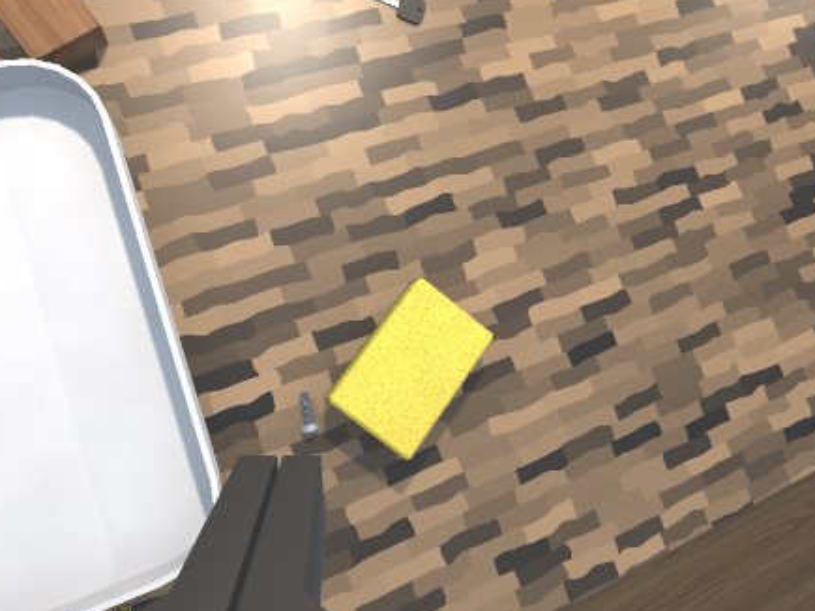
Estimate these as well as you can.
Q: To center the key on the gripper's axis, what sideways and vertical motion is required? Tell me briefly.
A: Roughly 1.5 cm to the right and 9.1 cm up.
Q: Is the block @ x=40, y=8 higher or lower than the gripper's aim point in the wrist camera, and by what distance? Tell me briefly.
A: 8.8 cm up relative to the gripper axis.
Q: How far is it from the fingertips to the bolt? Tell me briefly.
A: It measures 31.0 cm.
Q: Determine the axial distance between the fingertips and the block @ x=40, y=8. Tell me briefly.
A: Roughly 33.0 cm.
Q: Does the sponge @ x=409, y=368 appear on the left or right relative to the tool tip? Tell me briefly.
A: Right, I think.
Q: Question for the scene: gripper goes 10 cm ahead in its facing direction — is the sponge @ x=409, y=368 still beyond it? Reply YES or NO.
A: YES
